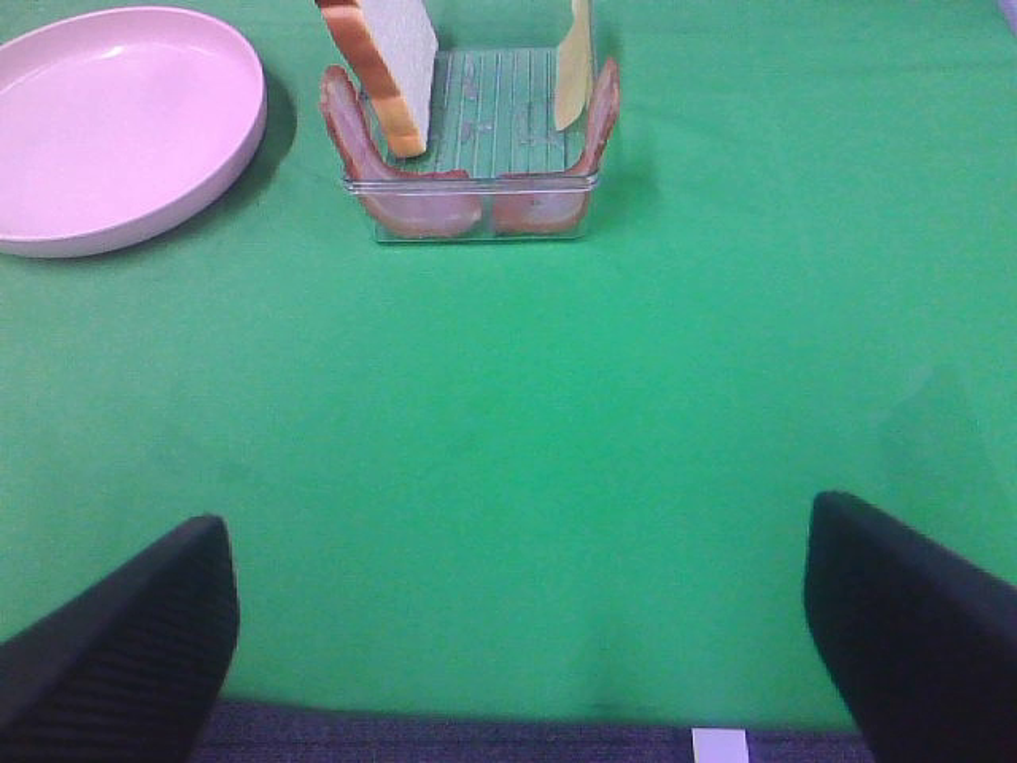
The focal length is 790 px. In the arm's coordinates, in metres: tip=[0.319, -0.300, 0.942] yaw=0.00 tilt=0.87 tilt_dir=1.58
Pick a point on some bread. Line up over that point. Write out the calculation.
Bread: pixel (386, 38)
Going straight down, the gripper lands at: (500, 701)
Offset right in the picture ≈ -0.061 m
Offset up in the picture ≈ 0.326 m
Picture right, in the arm's axes = (cos(yaw), sin(yaw)) = (cos(0.00), sin(0.00)) = (1.000, 0.000)
Picture up, in the arm's axes = (-sin(yaw), cos(yaw)) = (0.000, 1.000)
Move = offset right * picture right + offset up * picture up = -0.061 * (1.000, 0.000) + 0.326 * (0.000, 1.000) = (-0.061, 0.326) m
Goal = tip + move = (0.319, -0.300) + (-0.061, 0.326) = (0.258, 0.026) m
Length of the move = sqrt((-0.061)^2 + 0.326^2) = 0.332 m
Lined up before moving (within 0.02 m)? 0.332 >= 0.02, so no
